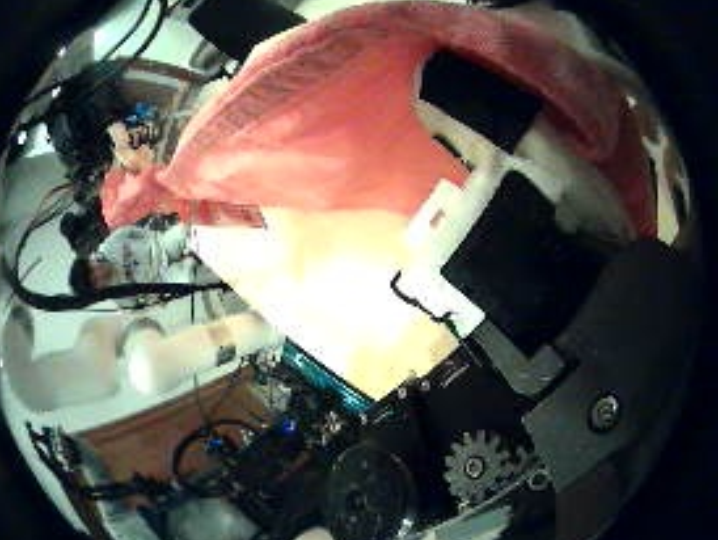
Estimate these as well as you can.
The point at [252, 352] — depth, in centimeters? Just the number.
37.5

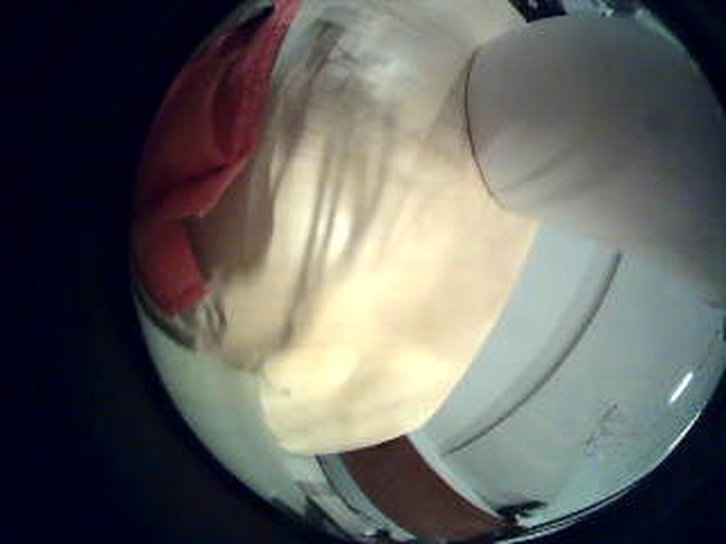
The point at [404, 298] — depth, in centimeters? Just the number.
11.0

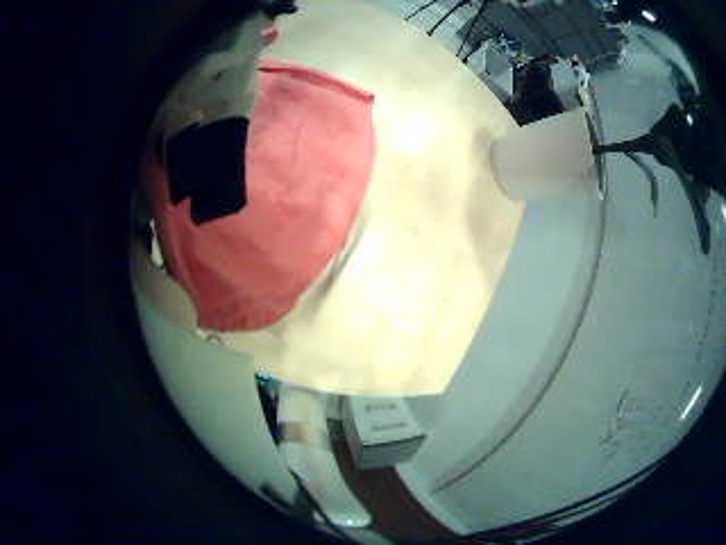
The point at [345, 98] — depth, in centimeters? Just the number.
18.1

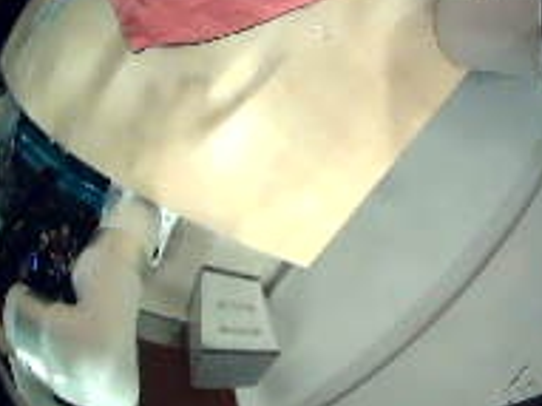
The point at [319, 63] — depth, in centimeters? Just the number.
28.1

